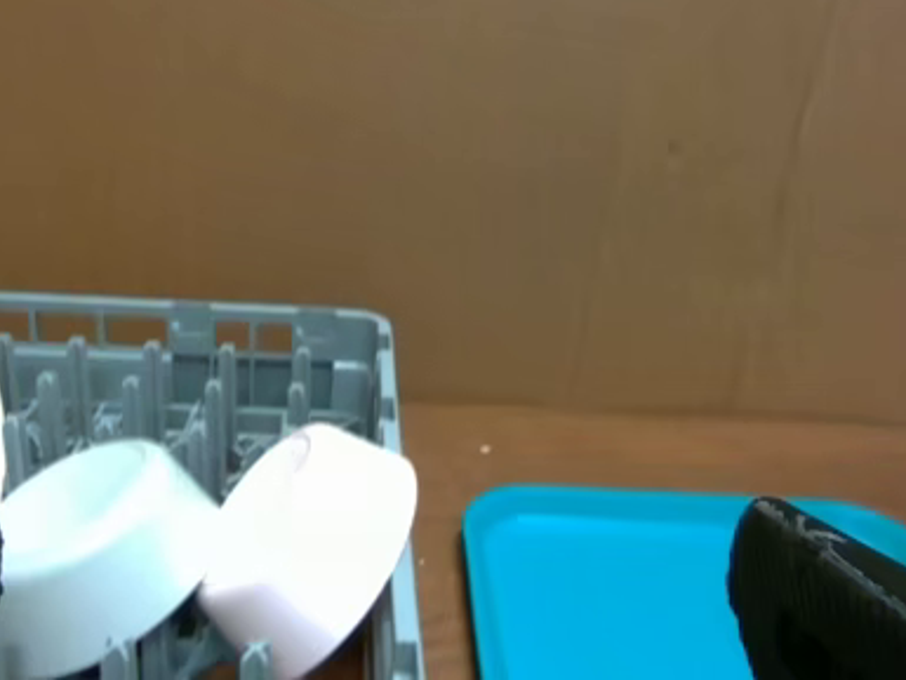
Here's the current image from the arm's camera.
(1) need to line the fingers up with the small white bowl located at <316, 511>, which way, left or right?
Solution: left
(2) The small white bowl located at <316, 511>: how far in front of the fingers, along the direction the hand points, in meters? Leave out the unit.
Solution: 0.170
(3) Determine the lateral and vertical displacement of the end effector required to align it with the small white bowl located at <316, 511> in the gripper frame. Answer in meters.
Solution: left 0.022, then down 0.165
